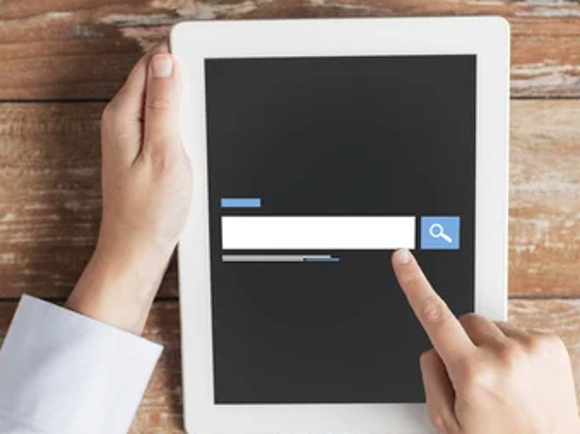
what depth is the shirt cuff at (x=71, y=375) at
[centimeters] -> 73.2cm
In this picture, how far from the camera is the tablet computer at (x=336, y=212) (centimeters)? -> 75.2cm
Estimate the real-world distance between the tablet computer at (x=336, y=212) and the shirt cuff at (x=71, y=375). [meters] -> 0.177m
